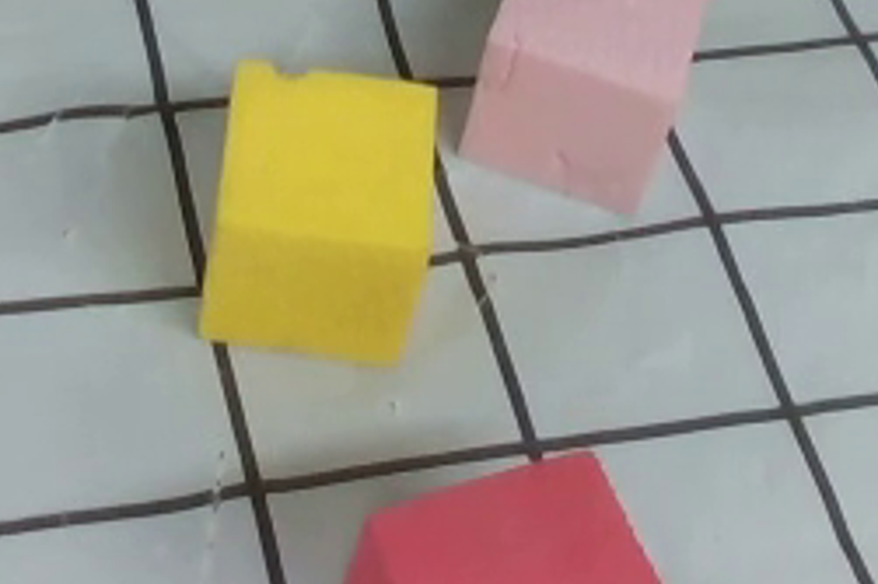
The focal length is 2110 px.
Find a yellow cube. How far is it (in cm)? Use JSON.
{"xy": [330, 155], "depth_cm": 36.8}
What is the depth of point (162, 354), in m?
0.379
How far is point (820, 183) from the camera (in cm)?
42.8
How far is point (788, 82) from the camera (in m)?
0.446
